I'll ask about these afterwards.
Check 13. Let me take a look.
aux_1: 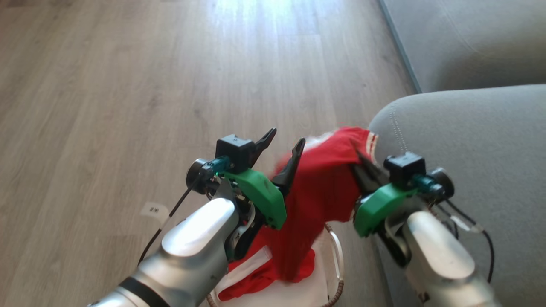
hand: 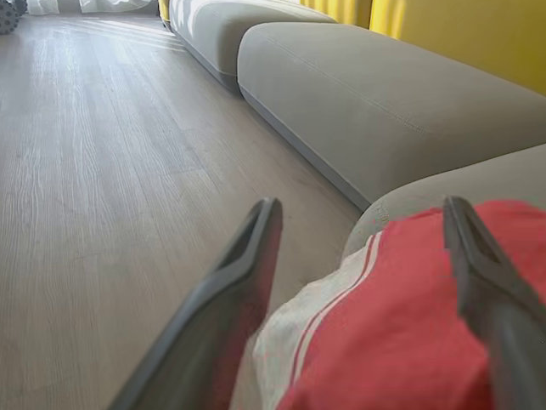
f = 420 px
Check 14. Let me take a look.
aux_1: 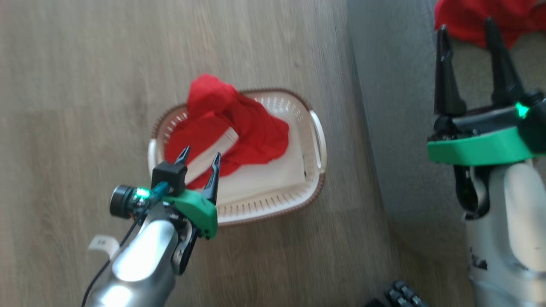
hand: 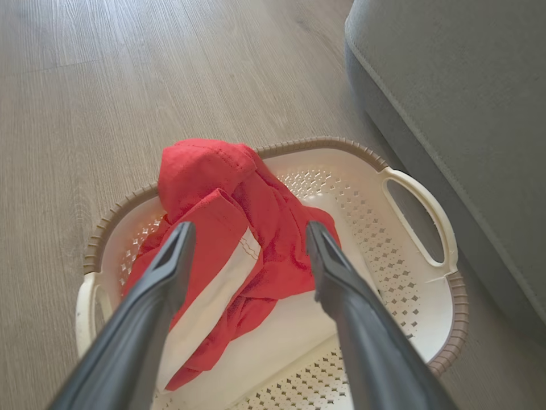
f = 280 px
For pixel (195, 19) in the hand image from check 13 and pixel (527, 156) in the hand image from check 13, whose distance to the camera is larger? Pixel (195, 19) in the hand image from check 13.
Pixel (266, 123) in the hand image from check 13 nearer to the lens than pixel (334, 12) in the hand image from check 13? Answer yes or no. Yes.
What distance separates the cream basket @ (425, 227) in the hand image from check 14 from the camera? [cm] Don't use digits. Forty-six centimetres.
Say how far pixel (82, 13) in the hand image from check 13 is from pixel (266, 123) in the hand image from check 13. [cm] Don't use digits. Two hundred fifty-eight centimetres.
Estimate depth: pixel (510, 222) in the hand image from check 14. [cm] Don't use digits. Thirty centimetres.
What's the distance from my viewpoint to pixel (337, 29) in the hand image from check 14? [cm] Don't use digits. Sixty-three centimetres.
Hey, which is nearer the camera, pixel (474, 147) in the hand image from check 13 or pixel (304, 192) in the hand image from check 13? Pixel (474, 147) in the hand image from check 13.
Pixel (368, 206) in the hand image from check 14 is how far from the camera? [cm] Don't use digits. Thirty-two centimetres.
